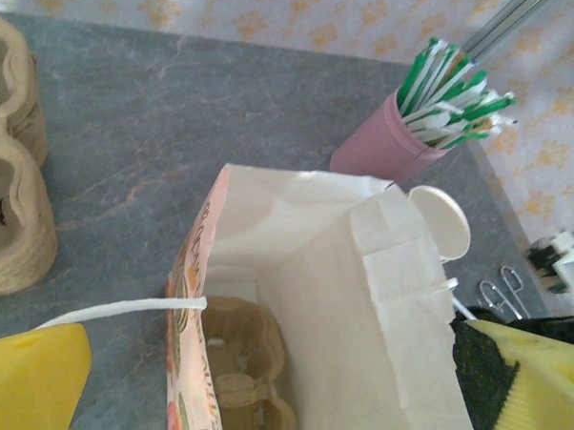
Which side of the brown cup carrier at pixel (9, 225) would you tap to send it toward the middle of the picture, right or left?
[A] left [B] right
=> [A] left
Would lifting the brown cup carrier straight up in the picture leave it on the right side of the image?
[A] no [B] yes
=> [A] no
